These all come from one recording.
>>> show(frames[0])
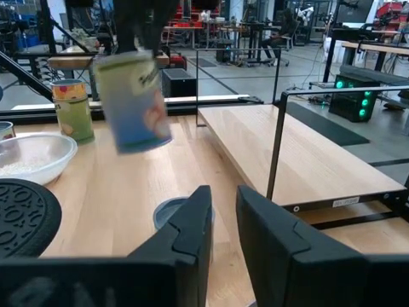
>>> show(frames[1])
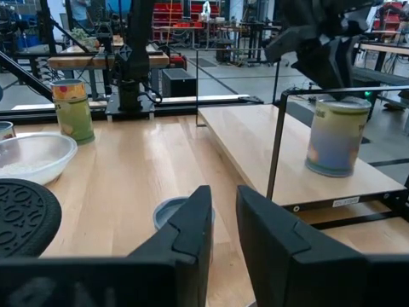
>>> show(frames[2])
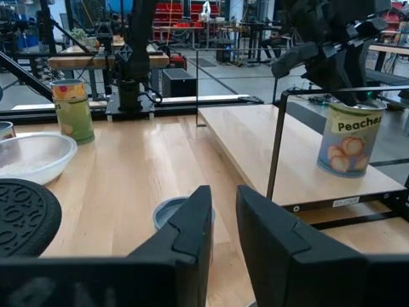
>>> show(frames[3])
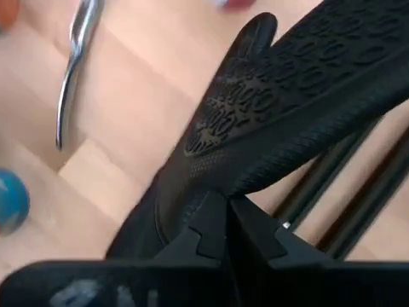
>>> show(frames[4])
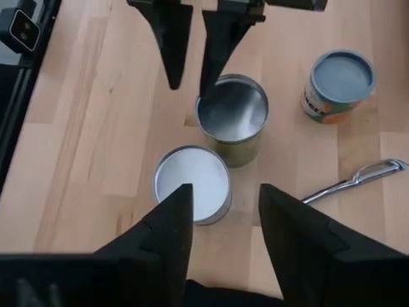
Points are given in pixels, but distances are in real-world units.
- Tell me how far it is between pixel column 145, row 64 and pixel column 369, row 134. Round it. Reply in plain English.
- Best guess: 1 foot.
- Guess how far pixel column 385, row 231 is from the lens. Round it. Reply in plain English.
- Its depth is about 1 foot.
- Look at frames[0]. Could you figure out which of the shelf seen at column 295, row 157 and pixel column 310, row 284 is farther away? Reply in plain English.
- It would be the shelf seen at column 295, row 157.
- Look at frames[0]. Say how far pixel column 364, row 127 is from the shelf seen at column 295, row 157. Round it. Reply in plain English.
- I get 9 feet.
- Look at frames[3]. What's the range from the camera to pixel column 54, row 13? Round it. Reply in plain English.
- 1 foot.
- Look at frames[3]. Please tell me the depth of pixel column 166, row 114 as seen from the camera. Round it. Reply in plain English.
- Roughly 1 foot.
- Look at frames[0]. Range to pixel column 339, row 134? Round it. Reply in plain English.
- Roughly 9 feet from the viewpoint.
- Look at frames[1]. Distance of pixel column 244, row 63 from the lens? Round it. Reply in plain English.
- I'd estimate 14 feet.
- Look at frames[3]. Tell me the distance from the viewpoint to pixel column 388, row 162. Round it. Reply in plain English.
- Approximately 1 foot.
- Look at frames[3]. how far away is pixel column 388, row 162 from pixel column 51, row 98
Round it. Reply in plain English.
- It comes to 1 foot.
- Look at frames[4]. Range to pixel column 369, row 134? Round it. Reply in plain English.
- It's 1 foot away.
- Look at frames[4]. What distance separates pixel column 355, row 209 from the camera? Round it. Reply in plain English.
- Maybe 1 foot.
